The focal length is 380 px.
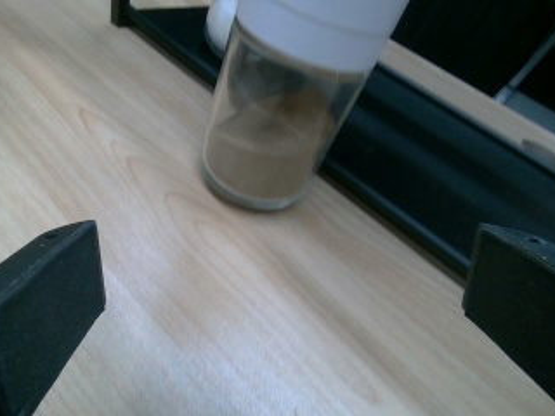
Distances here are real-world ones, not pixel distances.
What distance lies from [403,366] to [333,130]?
0.104m

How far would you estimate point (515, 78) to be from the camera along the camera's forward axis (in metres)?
1.593

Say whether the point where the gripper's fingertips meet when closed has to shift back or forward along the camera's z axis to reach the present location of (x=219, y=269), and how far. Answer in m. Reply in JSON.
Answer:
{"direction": "forward", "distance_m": 0.047}

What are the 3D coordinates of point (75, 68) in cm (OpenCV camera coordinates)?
(-12.7, -8.8, 22.6)

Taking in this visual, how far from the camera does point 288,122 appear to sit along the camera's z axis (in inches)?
6.07

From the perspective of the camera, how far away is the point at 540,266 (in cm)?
7.3

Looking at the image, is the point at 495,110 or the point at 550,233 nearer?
the point at 550,233

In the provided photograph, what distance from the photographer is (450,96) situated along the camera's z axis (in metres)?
0.444

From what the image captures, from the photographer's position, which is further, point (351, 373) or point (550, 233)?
point (550, 233)

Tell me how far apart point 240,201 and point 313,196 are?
5.4 cm

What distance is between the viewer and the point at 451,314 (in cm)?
19.2

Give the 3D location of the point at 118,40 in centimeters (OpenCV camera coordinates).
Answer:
(-11.7, -12.4, 26.9)

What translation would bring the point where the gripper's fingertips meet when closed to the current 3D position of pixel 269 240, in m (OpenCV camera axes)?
(-0.004, 0.009, 0.070)

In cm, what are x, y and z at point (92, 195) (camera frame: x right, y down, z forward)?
(-8.3, -0.6, 16.3)

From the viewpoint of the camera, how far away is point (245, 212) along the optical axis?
0.190 metres

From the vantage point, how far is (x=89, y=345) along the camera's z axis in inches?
4.69

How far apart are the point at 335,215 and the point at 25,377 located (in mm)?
174

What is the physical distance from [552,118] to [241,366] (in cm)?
189.9

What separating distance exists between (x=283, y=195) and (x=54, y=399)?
12.2 cm

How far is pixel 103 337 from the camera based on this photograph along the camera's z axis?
0.403 feet

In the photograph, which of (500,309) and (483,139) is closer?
(500,309)

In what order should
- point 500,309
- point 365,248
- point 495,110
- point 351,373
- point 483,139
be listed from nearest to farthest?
point 500,309
point 351,373
point 365,248
point 483,139
point 495,110

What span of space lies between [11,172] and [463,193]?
0.265 m

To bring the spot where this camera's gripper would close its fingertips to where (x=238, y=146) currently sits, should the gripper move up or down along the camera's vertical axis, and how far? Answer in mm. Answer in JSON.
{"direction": "up", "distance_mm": 33}

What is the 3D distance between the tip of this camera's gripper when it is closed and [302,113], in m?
0.060

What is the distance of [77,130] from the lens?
0.188 meters

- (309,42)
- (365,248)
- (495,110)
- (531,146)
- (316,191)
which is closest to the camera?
(309,42)
